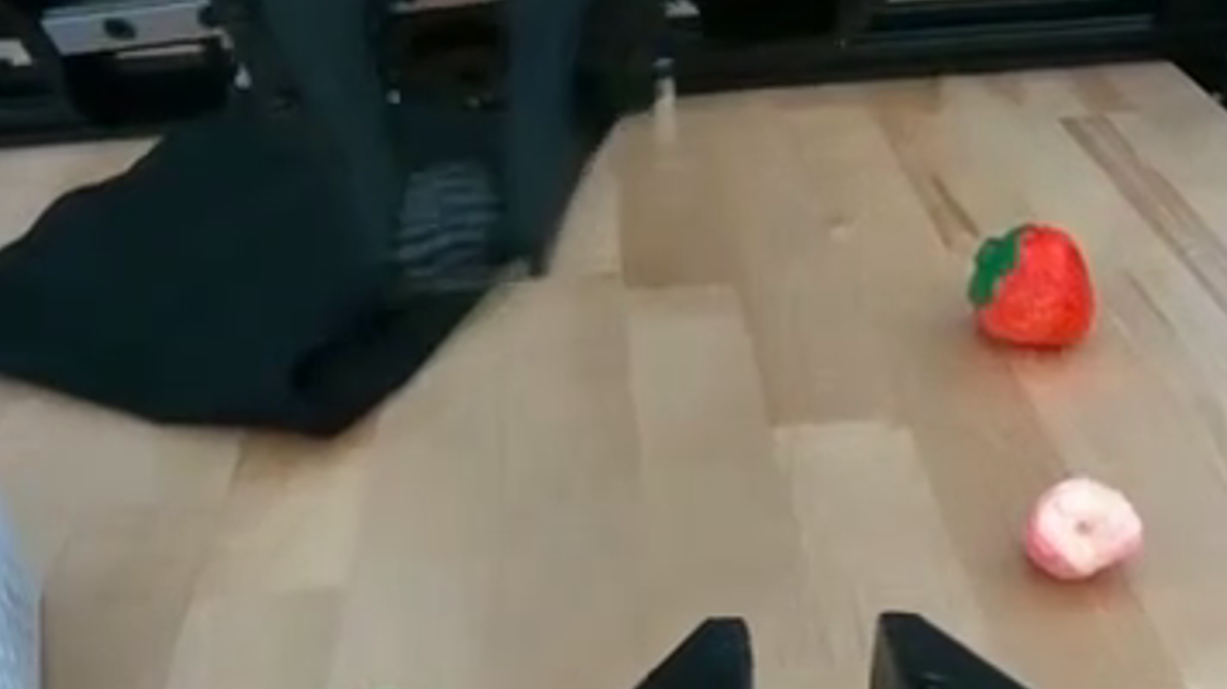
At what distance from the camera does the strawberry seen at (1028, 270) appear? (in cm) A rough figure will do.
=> 40 cm
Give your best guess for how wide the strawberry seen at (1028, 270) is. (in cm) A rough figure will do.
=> 4 cm
